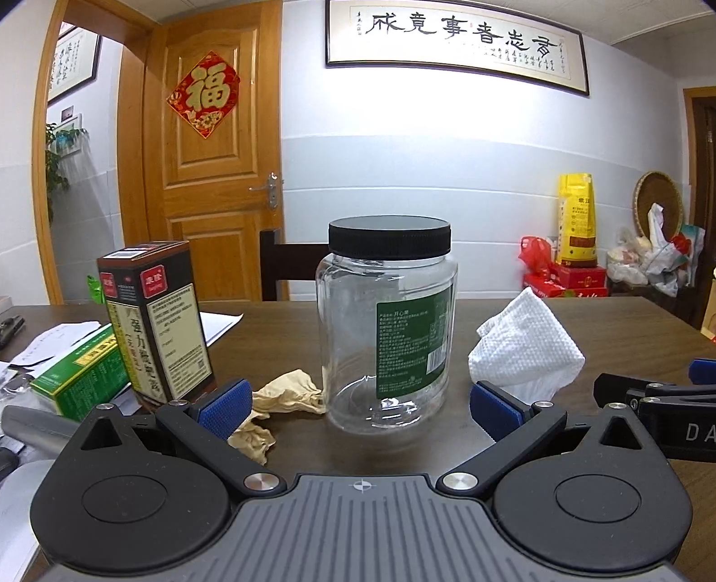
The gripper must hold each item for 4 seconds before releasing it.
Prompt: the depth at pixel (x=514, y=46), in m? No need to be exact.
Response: Roughly 1.5 meters.

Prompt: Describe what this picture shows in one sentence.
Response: A gripper faces a wooden table holding a clear jar, some boxes, papers and crumpled items, with a door and framed calligraphy behind it.

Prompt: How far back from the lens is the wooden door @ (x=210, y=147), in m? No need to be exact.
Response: Roughly 1.6 meters.

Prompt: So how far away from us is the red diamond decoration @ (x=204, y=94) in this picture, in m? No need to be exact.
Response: Roughly 1.5 meters.

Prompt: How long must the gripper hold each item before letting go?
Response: It must hold each item for 4 seconds.

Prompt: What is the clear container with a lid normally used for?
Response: Storing food or small items

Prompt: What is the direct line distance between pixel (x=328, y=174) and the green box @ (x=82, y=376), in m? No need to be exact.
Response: Roughly 1.7 meters.

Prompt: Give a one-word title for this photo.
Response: Tabletop

